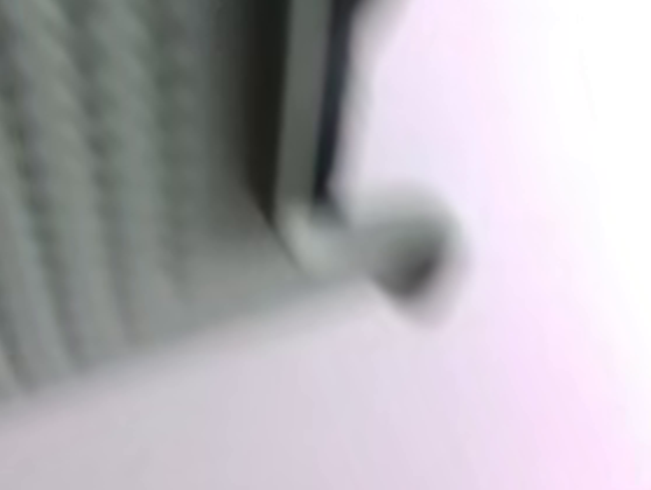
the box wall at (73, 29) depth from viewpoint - 174 millimeters
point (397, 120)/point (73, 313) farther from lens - Point (397, 120)
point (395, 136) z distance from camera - 499 millimeters
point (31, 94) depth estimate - 182 millimeters
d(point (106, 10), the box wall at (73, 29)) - 5 millimeters
